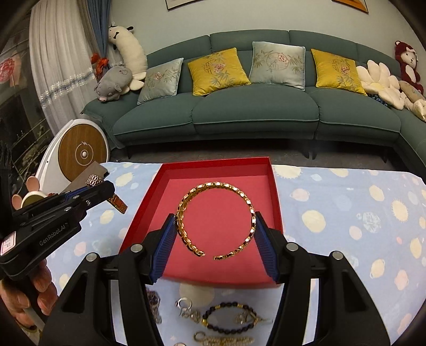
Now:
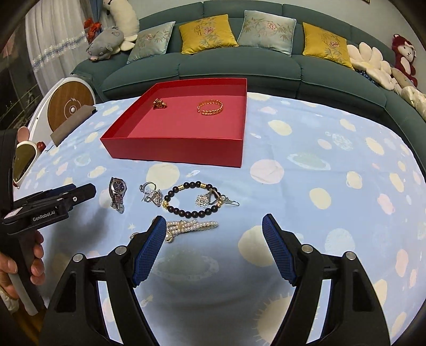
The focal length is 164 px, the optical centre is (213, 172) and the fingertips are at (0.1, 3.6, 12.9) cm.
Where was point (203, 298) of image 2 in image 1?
out of view
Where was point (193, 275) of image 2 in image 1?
out of view
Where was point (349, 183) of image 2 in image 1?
[372, 274]
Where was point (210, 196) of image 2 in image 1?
[246, 316]
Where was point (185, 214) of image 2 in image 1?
[224, 332]
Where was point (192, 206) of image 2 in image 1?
[230, 324]
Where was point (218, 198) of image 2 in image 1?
[254, 317]
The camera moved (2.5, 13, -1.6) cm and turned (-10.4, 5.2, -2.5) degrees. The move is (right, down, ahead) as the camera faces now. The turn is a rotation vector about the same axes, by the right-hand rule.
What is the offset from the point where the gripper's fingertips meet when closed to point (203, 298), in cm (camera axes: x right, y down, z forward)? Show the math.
Match in image 1: out of view, so can't triangulate
Depth by eye ≈ 12.6 cm
Right of the camera ≈ -1.0 cm
Down from the camera ≈ 12.3 cm
From the fingertips = (right, down, depth) - fingertips = (-1.0, 12.3, 12.6) - (0.1, 3.6, 12.9) = (-1.1, 8.7, -0.3) cm
Between the fingers? no
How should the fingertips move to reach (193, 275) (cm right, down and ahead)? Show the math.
Match in image 1: out of view, so can't triangulate
Depth by eye ≈ 14.3 cm
Right of the camera ≈ -2.0 cm
Down from the camera ≈ 10.6 cm
From the fingertips = (right, down, depth) - fingertips = (-2.0, 10.6, 14.3) - (0.1, 3.6, 12.9) = (-2.1, 7.0, 1.4) cm
Between the fingers? no
